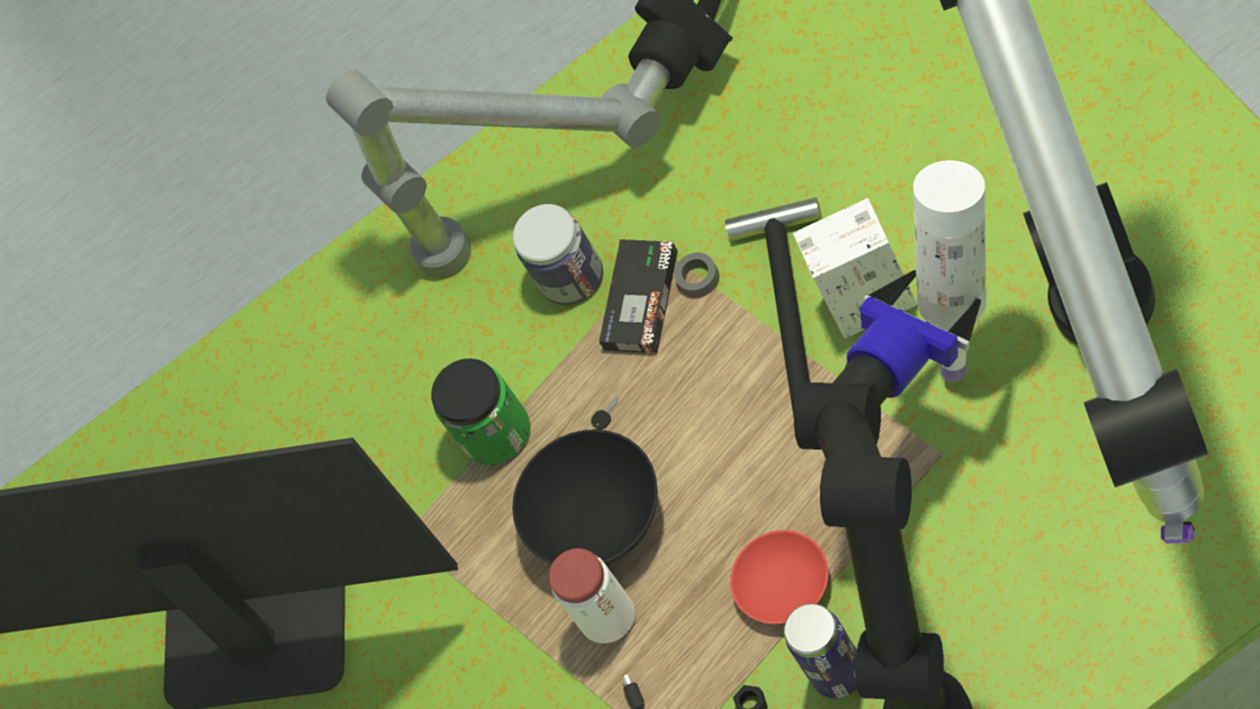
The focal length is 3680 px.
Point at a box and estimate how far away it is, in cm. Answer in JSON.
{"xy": [850, 263], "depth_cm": 409.6}
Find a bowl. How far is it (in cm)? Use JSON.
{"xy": [586, 497], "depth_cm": 422.9}
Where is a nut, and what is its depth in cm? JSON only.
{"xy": [748, 693], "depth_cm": 406.3}
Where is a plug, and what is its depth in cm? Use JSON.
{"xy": [633, 693], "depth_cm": 409.2}
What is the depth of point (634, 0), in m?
5.63
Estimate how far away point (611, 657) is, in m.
4.14
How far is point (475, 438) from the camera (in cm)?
421.4
